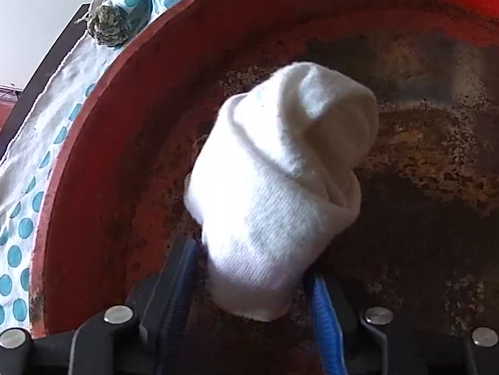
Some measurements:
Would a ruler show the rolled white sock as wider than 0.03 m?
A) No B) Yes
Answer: B) Yes
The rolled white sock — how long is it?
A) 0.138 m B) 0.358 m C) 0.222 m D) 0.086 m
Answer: D) 0.086 m
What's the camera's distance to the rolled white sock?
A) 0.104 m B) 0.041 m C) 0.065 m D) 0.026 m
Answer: A) 0.104 m
